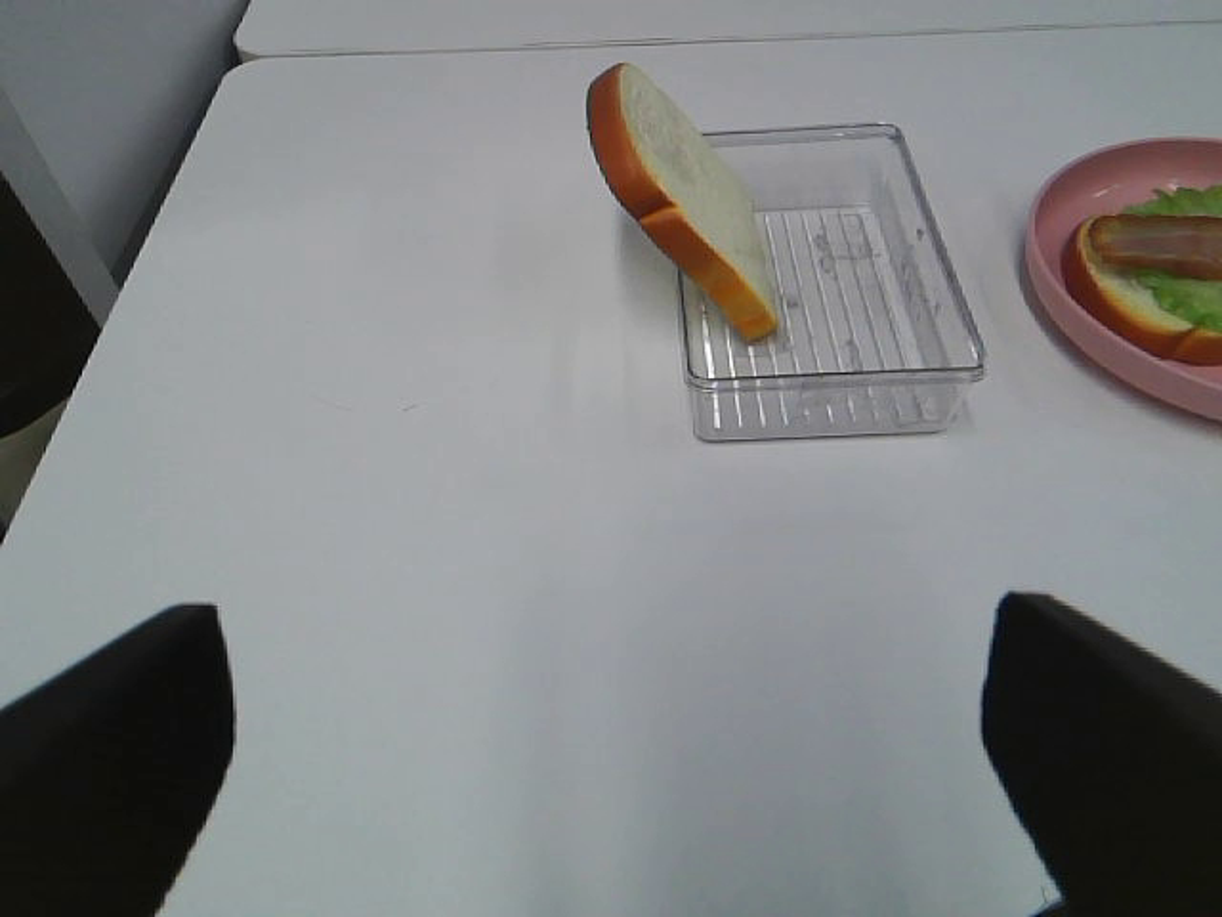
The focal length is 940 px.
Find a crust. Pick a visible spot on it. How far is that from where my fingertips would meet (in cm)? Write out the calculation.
Where the fingertips would meet: at (607, 664), depth ≈ 12.1 cm
Crust: at (753, 316), depth ≈ 47.7 cm
Forward = object depth - fingertip depth = 47.7 - 12.1 = 35.6 cm
Right of the fingertips ≈ 7.4 cm
Down from the fingertips ≈ -8.3 cm
Straight-line distance = √(forward² + right² + down²) = √(35.6² + 7.4² + (-8.3)²) = 37.3 cm
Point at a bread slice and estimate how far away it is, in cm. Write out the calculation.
Location: (659, 167)
Opposite edges: (590, 86), (774, 300)
Span in the image = √((774 - 590)² + (300 - 86)²) = 282 px
Real span ≈ 14.1 cm
Depth = focal length · real span / span in the image = 940 · 14.1 / 282 = 47.0 cm
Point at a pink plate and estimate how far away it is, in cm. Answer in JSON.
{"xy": [1110, 180], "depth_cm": 54.8}
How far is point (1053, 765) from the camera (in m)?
0.106
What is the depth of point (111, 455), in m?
0.462
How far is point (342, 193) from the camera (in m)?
0.593
